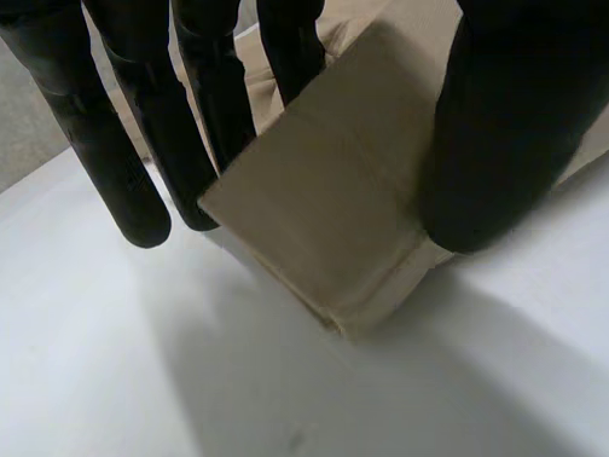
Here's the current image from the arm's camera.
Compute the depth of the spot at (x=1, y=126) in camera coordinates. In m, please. Estimated at 0.570 metres.
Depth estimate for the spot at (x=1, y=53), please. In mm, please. 546 millimetres.
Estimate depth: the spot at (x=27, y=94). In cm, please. I'd say 57.1 centimetres.
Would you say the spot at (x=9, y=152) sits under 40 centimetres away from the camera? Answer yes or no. no
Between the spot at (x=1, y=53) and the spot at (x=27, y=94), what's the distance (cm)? I get 5.0 centimetres.
